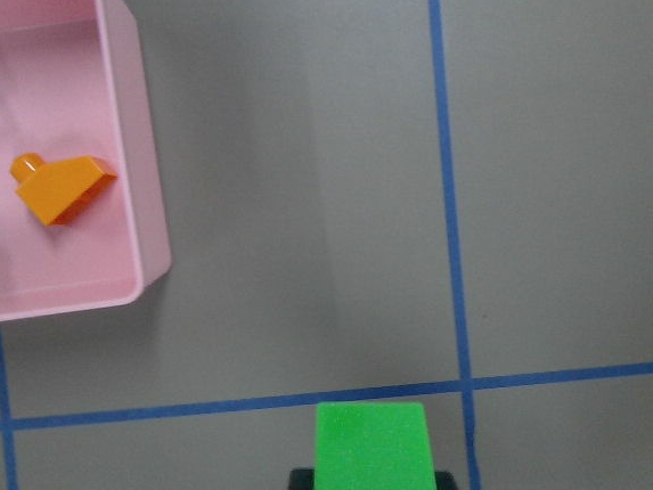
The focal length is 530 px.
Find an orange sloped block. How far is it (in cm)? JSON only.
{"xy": [57, 190], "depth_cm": 41.3}
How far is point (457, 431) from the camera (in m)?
0.45
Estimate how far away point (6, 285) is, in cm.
44.6
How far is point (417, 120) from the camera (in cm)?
45.0
